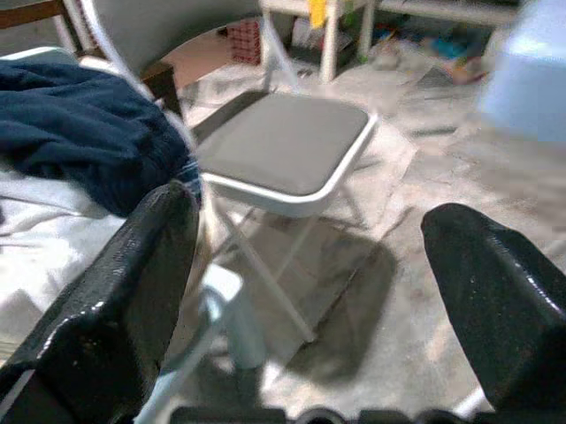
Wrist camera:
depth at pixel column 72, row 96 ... 33.8 centimeters
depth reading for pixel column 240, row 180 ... 66.8 centimeters
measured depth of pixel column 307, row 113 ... 84.6 centimeters
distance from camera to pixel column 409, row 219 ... 115.1 centimeters
